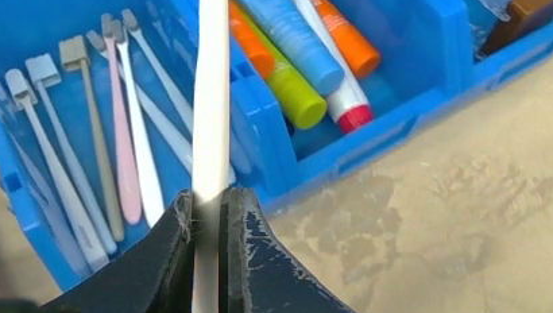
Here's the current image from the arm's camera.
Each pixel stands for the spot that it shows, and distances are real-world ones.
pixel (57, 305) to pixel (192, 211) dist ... 5.3 cm
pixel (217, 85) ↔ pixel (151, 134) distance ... 32.6 cm
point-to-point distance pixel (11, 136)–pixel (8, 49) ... 13.3 cm
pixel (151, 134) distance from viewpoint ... 45.4 cm
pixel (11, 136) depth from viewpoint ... 34.5 cm
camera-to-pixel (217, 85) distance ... 13.9 cm
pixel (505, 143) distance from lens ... 47.7 cm
